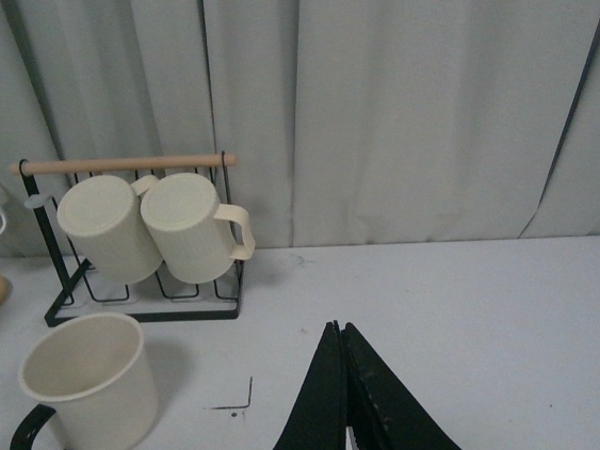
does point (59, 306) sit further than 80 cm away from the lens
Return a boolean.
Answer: False
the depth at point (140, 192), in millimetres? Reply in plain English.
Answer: From the lens, point (140, 192) is about 419 mm away.
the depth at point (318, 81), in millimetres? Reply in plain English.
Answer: Point (318, 81) has a depth from the camera of 472 mm.
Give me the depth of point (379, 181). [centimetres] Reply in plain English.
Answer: Point (379, 181) has a depth from the camera of 55.6 cm.
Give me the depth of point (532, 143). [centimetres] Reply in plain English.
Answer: Measured from the camera, point (532, 143) is 52.6 cm away.
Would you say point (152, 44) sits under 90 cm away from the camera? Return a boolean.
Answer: True
